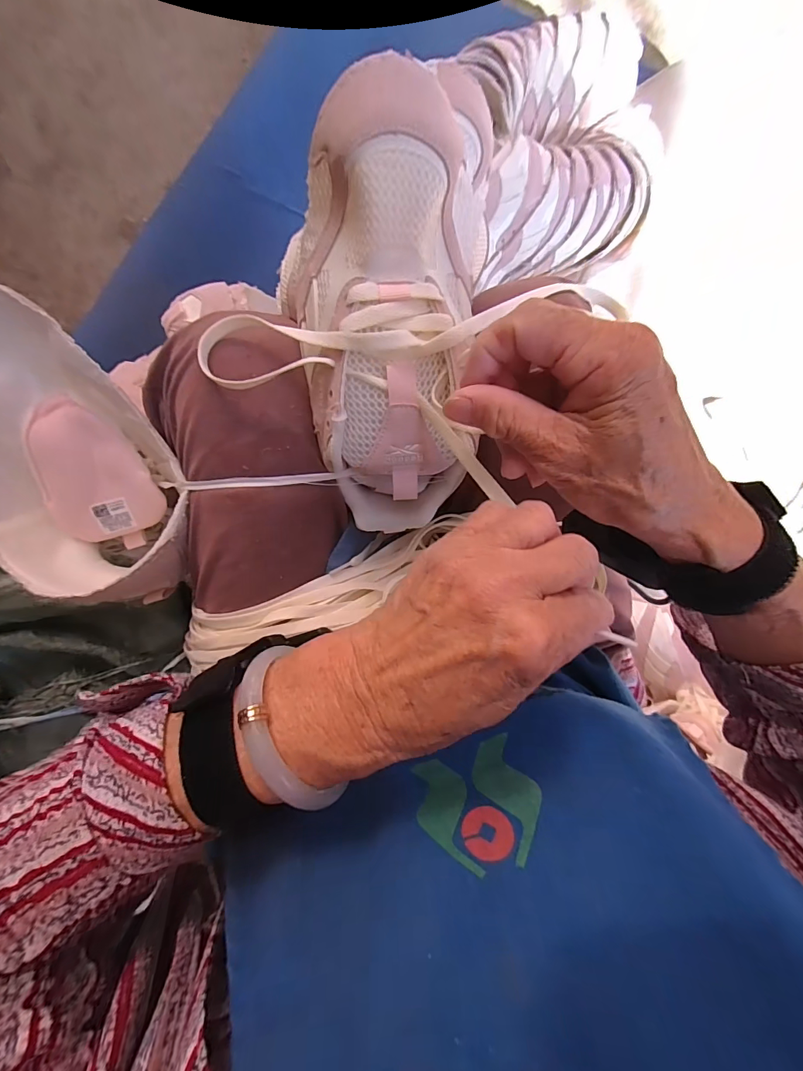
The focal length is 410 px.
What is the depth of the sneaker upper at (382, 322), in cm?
22.4
